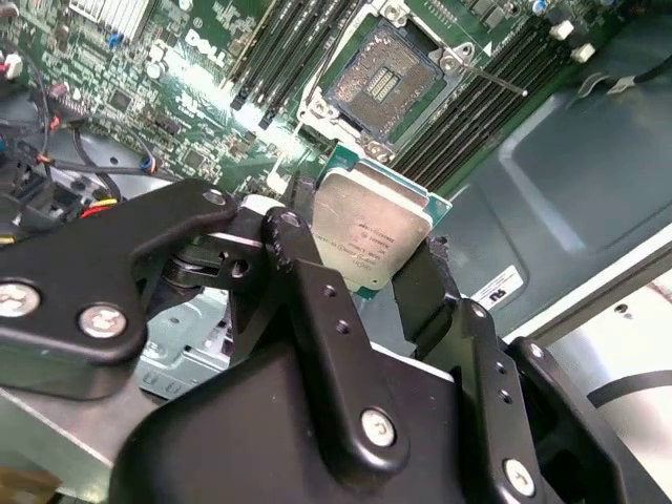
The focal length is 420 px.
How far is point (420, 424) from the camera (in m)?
0.078
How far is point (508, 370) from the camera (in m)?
0.096
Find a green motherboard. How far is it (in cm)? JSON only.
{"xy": [188, 117], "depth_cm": 28.0}
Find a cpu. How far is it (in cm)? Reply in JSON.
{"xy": [370, 236], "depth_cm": 14.8}
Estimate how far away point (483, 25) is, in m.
0.245
